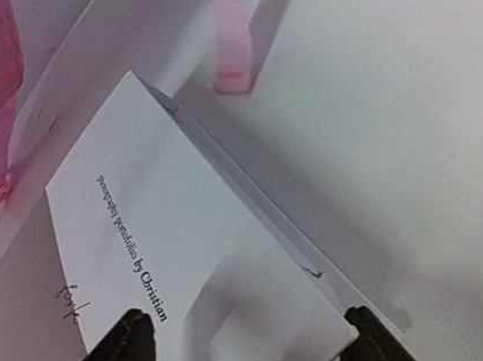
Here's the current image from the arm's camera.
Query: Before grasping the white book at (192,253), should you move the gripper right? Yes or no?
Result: No
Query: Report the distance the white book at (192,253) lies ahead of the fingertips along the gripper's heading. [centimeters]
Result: 3
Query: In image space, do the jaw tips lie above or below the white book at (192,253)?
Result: Below
